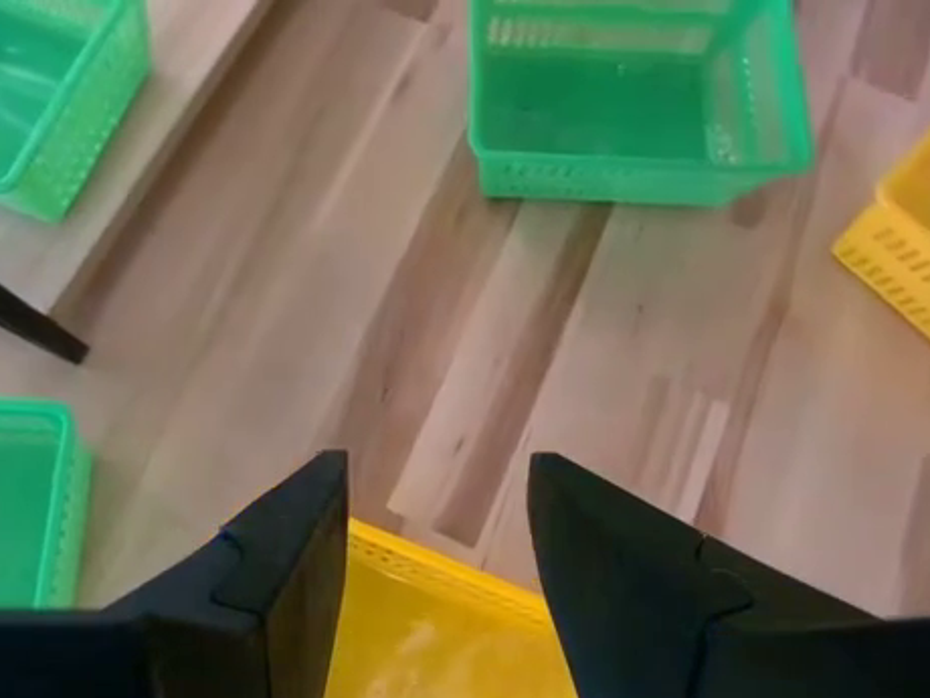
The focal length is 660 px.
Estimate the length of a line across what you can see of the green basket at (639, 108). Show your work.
True size ≈ 15.5 cm
Edges: (472, 103), (805, 103)
Size in pixels = 805 - 472 = 333 px
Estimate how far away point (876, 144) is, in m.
0.351
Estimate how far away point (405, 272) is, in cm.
32.6
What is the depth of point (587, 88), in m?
0.352
